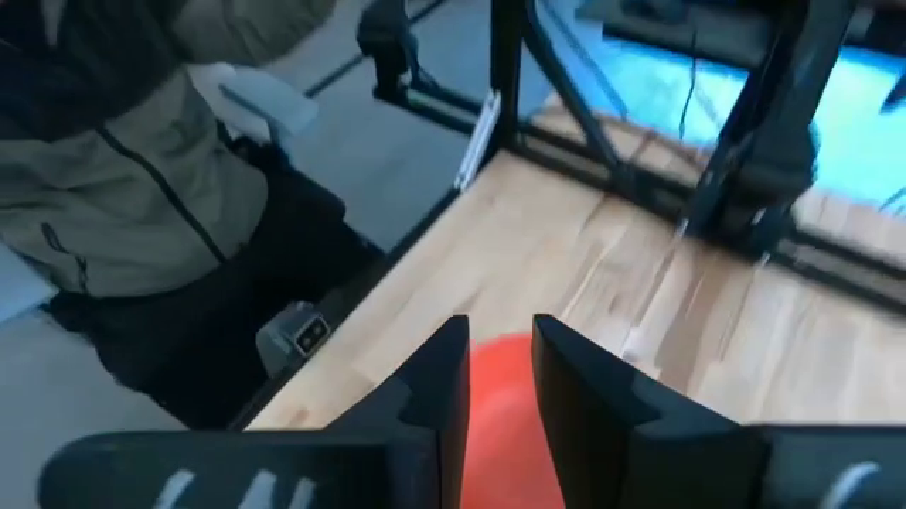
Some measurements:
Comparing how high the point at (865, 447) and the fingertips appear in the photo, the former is lower.
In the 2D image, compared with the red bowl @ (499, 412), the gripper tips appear higher.
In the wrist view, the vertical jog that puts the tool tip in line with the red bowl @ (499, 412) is 18 cm down.
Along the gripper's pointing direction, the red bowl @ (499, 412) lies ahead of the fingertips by 19 cm.
